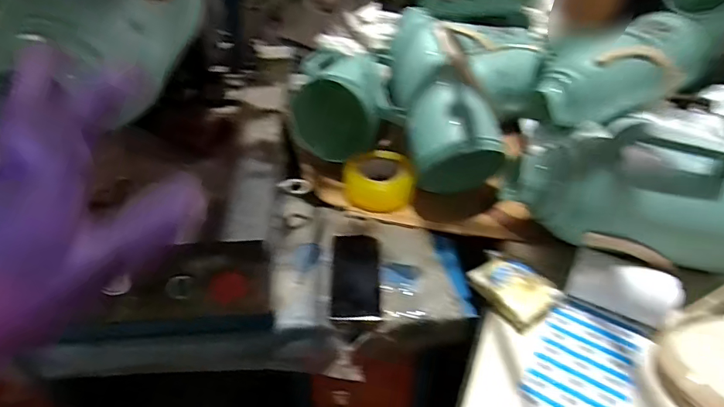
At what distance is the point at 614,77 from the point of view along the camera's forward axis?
2.711 feet

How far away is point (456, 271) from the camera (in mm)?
702

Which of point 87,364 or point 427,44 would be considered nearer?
point 87,364

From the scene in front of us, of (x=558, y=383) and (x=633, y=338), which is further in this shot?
(x=633, y=338)

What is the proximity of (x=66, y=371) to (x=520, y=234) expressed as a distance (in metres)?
0.694

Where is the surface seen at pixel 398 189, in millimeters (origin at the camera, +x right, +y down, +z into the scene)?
(64, -25, 800)

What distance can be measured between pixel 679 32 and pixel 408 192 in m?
0.617

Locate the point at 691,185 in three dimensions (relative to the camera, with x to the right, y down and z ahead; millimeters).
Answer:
(423, -23, 588)

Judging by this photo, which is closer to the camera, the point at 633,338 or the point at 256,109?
the point at 633,338

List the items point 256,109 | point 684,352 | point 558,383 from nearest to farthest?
point 558,383, point 684,352, point 256,109

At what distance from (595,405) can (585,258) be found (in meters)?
0.185

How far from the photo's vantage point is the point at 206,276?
0.589m

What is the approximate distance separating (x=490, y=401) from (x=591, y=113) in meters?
0.568

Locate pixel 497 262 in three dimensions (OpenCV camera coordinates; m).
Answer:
(0.193, 0.084, 0.652)

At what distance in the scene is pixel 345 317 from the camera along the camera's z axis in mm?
630

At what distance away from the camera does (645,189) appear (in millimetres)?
628

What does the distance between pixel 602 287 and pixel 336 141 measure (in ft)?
2.076

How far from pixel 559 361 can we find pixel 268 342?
0.375 metres

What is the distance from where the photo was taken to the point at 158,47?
483 millimetres

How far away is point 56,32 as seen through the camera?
39.5 cm

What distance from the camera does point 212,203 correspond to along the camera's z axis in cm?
58.1

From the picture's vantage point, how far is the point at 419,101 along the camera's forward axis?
2.524ft

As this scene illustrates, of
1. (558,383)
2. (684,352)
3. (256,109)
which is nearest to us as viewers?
(558,383)
